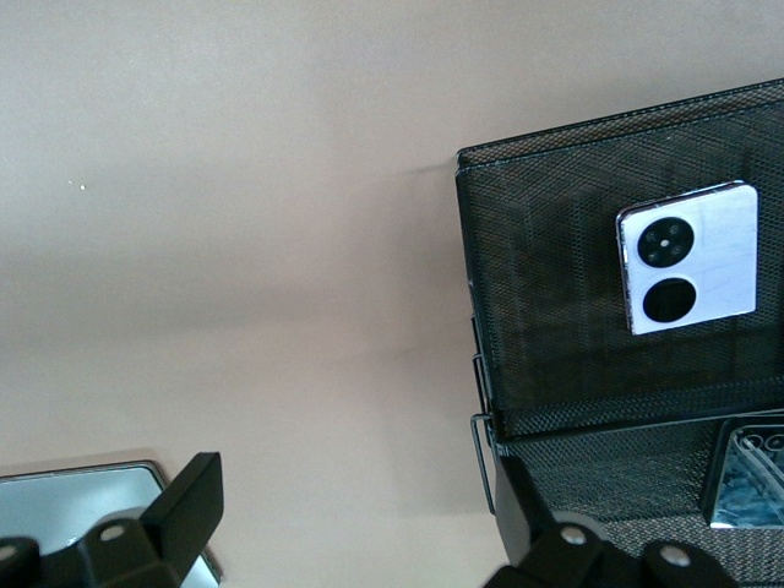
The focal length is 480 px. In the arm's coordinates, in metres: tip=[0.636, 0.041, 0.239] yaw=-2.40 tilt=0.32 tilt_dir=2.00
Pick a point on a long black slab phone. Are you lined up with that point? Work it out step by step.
Long black slab phone: at (751, 472)
Going straight down, the gripper lands at: (408, 248)
Offset right in the image ~ 0.210 m
Offset up in the image ~ -0.087 m
Image right, in the arm's axes = (cos(yaw), sin(yaw)) = (cos(-2.40), sin(-2.40)) = (-0.737, -0.675)
Image up, in the arm's axes = (-sin(yaw), cos(yaw)) = (0.675, -0.737)
Move = offset right * image right + offset up * image up = 0.210 * (-0.737, -0.675) + (-0.087) * (0.675, -0.737) = (-0.213, -0.078) m
New position = tip + move = (0.636, 0.041) + (-0.213, -0.078) = (0.423, -0.037) m
Length of the move = sqrt((-0.213)**2 + (-0.078)**2) = 0.227 m
Lined up (within 0.02 m)? 0.227 >= 0.02, so no
